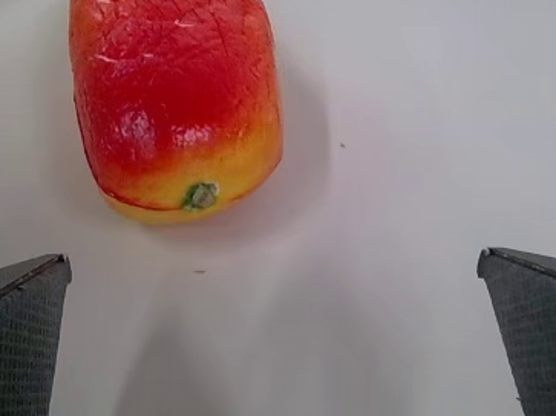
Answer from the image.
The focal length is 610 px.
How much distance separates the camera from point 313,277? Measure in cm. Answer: That's 15.2 cm.
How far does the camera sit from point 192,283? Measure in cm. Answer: Close to 14.6 cm.
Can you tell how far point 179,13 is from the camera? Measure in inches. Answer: I'd say 5.5 in.
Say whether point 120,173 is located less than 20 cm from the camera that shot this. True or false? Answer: True.
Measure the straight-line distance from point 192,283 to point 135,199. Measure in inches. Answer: They're about 1.0 in apart.
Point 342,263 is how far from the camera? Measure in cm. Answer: Its depth is about 15.5 cm.
